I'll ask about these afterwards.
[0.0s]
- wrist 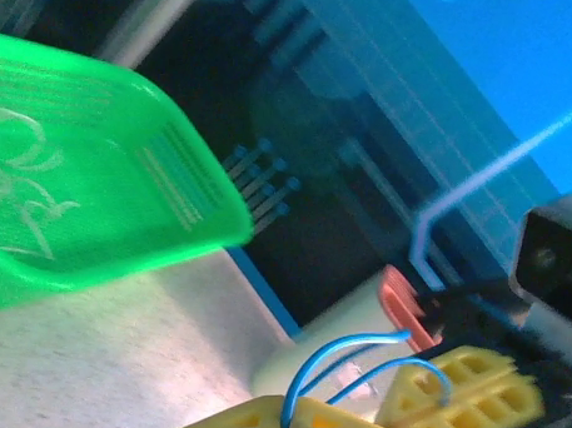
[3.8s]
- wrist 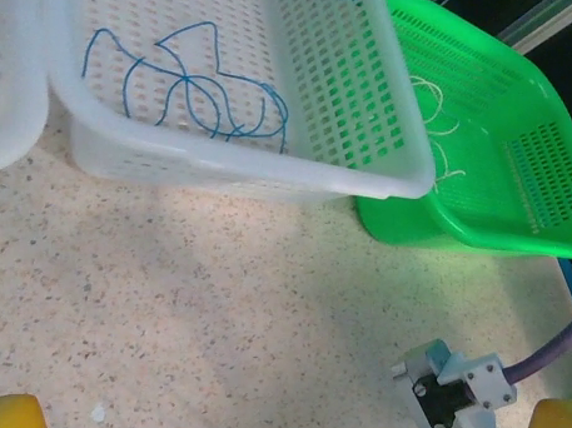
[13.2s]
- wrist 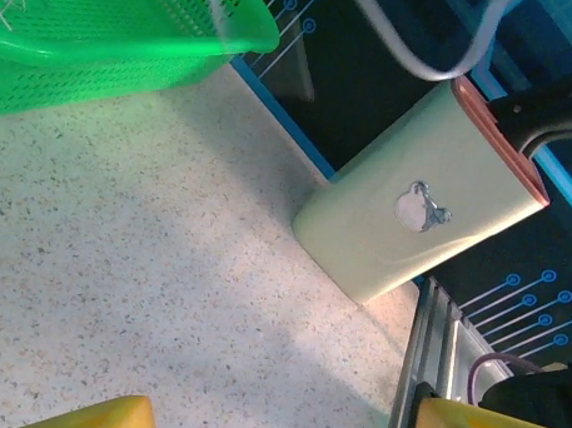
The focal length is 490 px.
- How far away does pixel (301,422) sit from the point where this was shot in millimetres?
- 354 mm
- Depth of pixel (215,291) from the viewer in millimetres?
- 370 mm
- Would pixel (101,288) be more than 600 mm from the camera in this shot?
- No
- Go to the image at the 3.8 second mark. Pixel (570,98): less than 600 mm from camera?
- No
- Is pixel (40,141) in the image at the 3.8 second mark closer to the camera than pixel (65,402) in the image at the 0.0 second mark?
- Yes
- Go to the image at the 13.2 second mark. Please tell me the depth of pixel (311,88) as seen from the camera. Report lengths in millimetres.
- 658 mm
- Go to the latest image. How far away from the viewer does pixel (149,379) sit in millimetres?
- 286 mm
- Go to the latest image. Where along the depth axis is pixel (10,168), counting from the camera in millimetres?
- 302 mm
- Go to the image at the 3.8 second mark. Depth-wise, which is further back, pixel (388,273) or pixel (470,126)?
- Pixel (470,126)
